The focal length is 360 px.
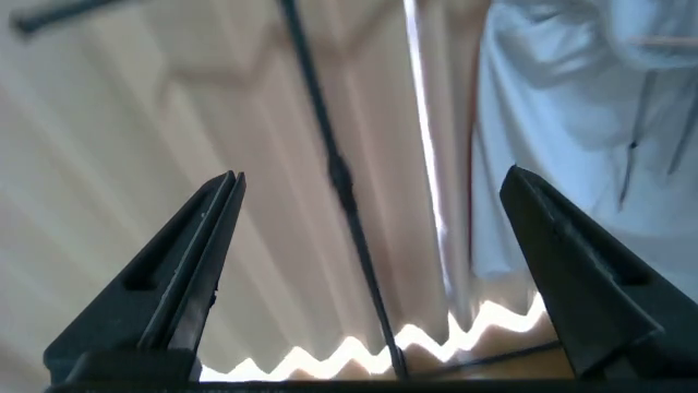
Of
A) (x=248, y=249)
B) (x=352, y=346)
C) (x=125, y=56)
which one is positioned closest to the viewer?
(x=125, y=56)

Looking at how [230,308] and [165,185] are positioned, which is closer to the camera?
[165,185]

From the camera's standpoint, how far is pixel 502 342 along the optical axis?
1.053 metres

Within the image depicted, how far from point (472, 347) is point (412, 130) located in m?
0.747

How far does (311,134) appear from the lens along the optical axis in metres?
0.657

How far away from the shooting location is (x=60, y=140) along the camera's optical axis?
61.1 centimetres

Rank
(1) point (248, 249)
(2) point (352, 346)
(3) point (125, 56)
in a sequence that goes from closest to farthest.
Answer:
(3) point (125, 56) < (1) point (248, 249) < (2) point (352, 346)

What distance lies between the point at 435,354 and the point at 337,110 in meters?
0.830

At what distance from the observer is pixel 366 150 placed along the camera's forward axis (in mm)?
693

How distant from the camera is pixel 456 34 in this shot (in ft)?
1.848

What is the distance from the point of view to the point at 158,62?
0.555m

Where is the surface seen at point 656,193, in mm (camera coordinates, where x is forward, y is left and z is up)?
(519, -459, 3)

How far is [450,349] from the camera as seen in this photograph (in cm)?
107.6

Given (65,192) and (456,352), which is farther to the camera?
(456,352)

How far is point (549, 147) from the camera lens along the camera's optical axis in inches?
23.28

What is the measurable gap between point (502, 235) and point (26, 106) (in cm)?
91.7

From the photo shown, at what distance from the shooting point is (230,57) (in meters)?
0.562

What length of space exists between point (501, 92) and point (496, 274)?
19.42 inches

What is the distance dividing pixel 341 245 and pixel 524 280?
1.762 ft

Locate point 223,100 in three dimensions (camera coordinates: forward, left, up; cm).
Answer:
(60.0, 20.4, 16.0)

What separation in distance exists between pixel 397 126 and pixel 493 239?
0.368 meters

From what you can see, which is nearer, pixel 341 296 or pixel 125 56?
pixel 125 56

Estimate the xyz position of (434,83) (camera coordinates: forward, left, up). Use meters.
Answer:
(0.605, -0.153, 0.192)
